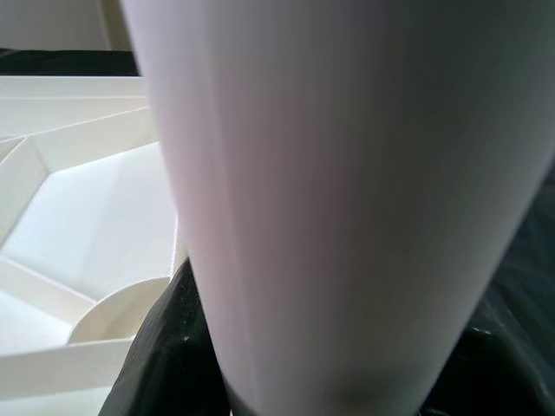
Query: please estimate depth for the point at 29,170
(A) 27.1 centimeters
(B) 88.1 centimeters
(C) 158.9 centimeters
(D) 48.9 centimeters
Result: (A)
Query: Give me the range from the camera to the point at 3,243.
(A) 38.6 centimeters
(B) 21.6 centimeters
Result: (B)
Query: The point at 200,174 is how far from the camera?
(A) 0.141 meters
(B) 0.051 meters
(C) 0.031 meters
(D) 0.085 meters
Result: (B)
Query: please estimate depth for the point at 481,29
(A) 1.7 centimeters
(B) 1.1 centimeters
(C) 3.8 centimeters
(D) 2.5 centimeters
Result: (C)
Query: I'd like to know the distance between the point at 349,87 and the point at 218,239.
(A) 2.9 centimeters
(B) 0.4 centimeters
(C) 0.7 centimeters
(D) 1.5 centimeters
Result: (A)
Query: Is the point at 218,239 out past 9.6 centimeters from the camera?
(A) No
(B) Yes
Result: (A)
